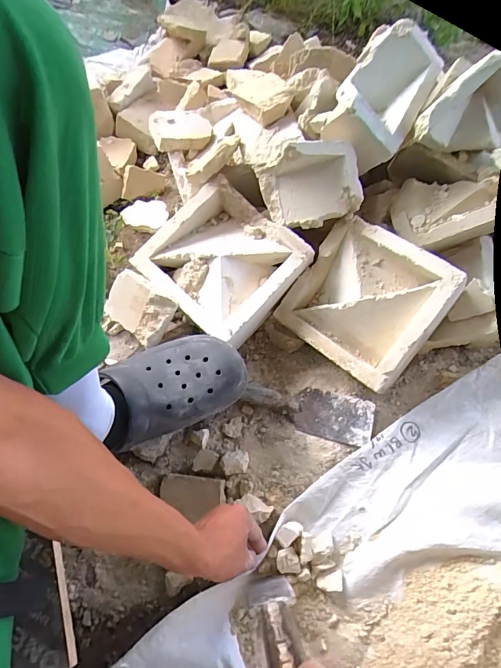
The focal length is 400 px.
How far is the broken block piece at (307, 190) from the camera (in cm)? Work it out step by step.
Edge pixels: (259, 184), (361, 185)
True size ~ 14.7 cm
Apparent size = sqrt((361 - 259)**2 + (185 - 184)**2) = 102 px
Depth = focal length * true size / apparent size = 400 * 14.7 / 102 = 57.6 cm
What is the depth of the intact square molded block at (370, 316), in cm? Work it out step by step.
Edge pixels: (415, 245), (332, 362)
True size ~ 22.1 cm
Apparent size = sqrt((415 - 332)**2 + (362 - 245)**2) = 143 px
Depth = focal length * true size / apparent size = 400 * 22.1 / 143 = 61.8 cm
